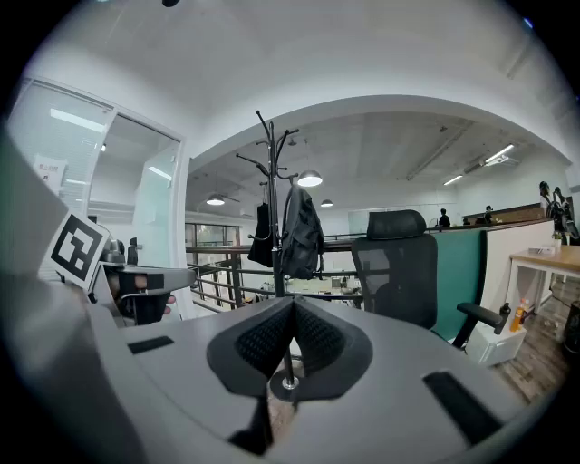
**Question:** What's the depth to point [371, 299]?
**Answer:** approx. 58 centimetres

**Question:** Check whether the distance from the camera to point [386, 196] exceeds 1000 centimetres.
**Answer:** no

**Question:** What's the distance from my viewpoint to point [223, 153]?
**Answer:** approx. 146 centimetres

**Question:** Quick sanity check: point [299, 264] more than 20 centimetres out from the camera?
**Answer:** yes

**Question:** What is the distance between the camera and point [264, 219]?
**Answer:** approx. 70 centimetres

